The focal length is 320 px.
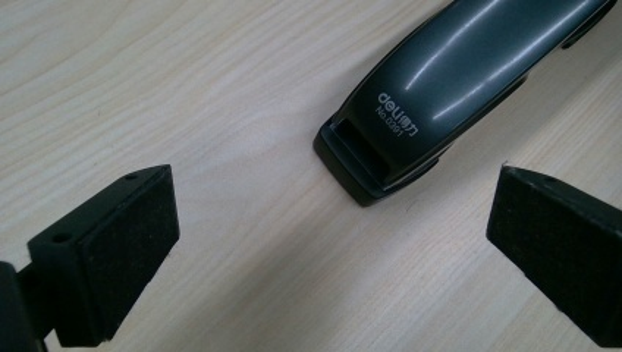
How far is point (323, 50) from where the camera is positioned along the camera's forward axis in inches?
7.39

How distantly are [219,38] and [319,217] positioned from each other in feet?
0.38

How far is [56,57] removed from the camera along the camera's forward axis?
0.546 ft

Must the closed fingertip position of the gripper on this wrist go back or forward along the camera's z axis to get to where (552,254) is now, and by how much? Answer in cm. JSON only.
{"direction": "back", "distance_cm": 3.9}

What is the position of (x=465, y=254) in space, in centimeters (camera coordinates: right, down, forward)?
(7.9, 4.0, 16.2)

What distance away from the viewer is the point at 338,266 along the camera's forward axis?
0.500 ft

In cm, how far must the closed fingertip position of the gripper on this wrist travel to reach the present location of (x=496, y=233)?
5.0

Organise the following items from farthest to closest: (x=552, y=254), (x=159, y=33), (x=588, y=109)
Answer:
(x=588, y=109), (x=159, y=33), (x=552, y=254)

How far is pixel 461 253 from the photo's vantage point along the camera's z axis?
0.16 metres

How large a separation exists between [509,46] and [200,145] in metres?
0.14

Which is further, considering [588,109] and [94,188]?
[588,109]

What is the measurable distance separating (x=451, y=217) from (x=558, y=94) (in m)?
0.12

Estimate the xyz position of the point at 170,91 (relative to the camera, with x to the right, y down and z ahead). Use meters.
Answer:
(-0.075, -0.045, 0.169)

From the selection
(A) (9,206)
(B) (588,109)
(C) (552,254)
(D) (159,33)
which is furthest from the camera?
(B) (588,109)

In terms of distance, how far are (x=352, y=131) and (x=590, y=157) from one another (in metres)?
0.15

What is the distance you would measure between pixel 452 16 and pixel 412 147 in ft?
0.17

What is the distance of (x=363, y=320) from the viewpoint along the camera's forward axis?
147 millimetres

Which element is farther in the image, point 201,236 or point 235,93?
point 235,93

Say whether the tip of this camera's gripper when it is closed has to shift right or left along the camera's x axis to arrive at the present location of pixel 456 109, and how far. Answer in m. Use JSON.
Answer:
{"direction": "right", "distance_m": 0.044}

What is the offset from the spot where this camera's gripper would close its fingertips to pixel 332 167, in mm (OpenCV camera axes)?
(1, -6, 50)

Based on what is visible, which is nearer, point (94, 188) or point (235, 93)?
point (94, 188)

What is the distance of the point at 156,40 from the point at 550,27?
186mm

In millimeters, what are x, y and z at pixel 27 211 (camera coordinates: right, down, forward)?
(-128, 16, 143)

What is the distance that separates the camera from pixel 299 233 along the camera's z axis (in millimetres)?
155

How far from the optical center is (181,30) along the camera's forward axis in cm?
18.0

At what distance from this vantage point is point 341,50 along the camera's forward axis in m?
0.19

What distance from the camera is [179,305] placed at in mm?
139
